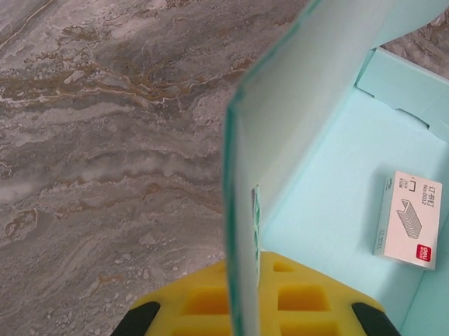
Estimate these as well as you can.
The depth of the small white staple box is 18.4 centimeters.
In the real world, the longest dimension of the small white staple box is about 5.3 centimeters.
